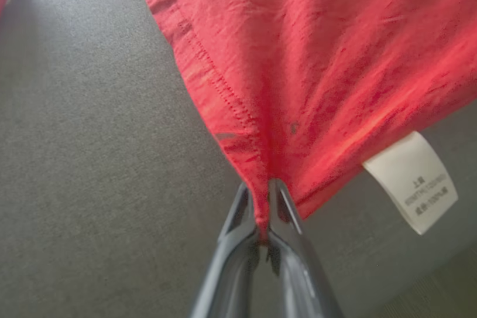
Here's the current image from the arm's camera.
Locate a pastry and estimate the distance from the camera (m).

I don't see any pastry in this image.

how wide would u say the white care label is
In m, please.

Approximately 0.031 m

